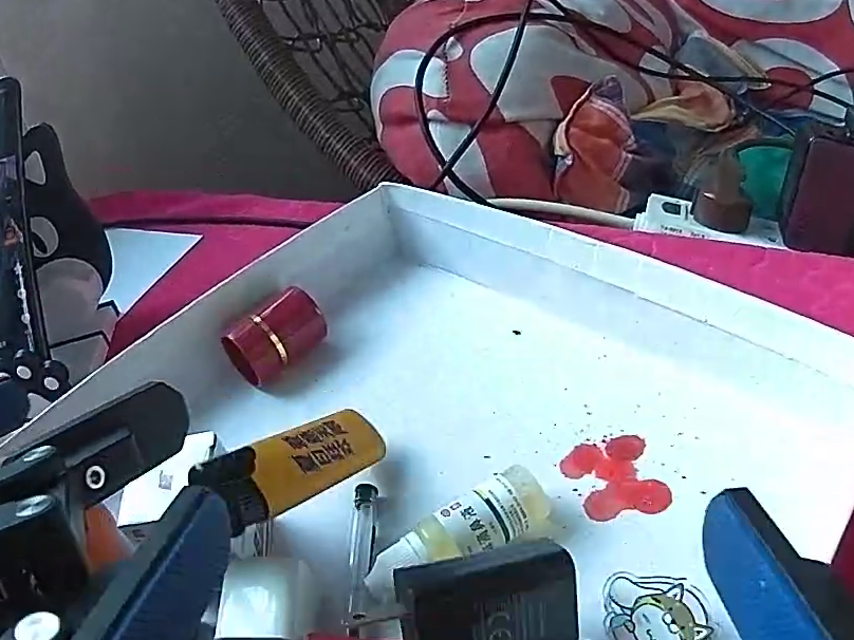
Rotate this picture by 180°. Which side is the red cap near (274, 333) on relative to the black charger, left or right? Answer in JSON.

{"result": "right"}

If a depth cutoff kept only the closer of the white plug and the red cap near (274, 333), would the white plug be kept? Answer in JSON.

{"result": "yes"}

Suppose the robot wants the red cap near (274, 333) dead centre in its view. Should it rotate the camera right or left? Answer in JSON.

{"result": "left"}

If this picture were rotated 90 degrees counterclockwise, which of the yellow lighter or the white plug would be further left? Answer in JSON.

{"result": "the yellow lighter"}

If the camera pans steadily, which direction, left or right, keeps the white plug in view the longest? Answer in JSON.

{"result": "left"}

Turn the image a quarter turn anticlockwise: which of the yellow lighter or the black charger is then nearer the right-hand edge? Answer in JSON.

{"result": "the black charger"}

